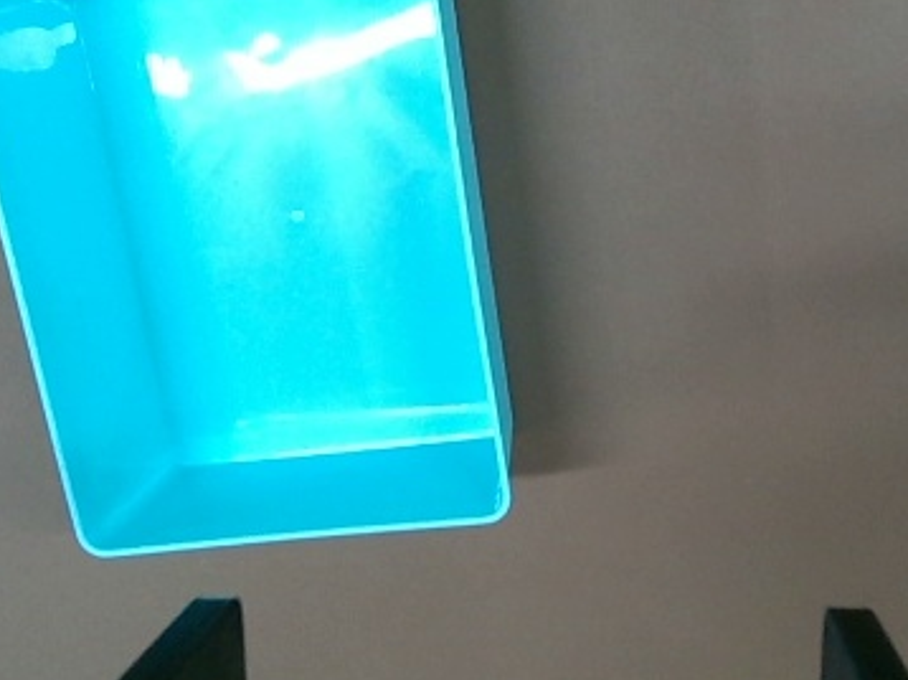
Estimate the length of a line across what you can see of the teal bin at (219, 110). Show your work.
Physical span ≈ 24.7 cm
Edge pixels: (7, 264), (477, 199)
Span in the image = √((477 - 7)² + (264 - 199)²) = 474 px
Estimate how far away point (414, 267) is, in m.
0.598
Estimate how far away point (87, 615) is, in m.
0.656
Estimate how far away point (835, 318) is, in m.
0.595
